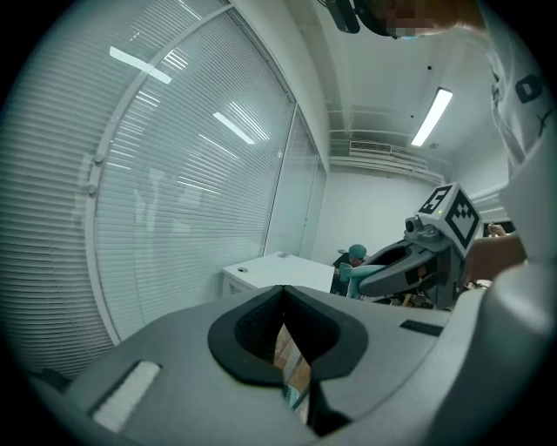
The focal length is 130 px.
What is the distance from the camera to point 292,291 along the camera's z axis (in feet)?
0.31

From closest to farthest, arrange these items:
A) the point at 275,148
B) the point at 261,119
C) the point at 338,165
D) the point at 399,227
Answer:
1. the point at 261,119
2. the point at 275,148
3. the point at 399,227
4. the point at 338,165

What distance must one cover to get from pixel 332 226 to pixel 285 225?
194.2 centimetres

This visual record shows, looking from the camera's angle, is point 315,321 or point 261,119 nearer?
point 315,321

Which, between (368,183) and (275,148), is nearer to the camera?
(275,148)

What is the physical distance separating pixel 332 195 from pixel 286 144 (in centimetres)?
230.3

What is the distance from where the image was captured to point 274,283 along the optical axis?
68.8cm

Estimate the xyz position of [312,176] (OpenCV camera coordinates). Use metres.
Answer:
(0.542, -0.736, 2.010)

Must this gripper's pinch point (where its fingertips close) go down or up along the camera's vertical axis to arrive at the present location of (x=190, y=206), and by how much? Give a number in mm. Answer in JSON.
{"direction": "up", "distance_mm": 130}

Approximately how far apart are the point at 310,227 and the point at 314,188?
735 millimetres

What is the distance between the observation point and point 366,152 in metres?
2.33

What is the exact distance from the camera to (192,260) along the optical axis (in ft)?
1.98

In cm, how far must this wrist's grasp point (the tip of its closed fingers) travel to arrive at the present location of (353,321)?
6.5

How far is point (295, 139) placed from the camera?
1307mm

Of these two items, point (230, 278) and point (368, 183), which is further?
point (368, 183)

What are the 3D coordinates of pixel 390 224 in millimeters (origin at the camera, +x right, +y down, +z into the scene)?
(2577, 50, 2484)

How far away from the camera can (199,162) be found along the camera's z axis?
21.35 inches

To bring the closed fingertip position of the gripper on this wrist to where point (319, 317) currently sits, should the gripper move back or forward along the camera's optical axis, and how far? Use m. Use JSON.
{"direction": "back", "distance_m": 0.047}

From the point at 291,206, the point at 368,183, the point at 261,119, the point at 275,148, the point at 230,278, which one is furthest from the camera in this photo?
the point at 368,183

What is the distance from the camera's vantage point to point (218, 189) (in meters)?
0.67

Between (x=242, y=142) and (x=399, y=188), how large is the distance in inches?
141.12

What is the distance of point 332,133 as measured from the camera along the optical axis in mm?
2662

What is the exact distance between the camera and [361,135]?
2.40 meters

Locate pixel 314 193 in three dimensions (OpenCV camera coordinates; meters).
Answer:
(0.663, -0.517, 2.316)

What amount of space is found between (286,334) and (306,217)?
64.35 inches

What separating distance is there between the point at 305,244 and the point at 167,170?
2.20m

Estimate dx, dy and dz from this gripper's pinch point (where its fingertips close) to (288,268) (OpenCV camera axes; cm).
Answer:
(7.0, 30.3, 85.7)
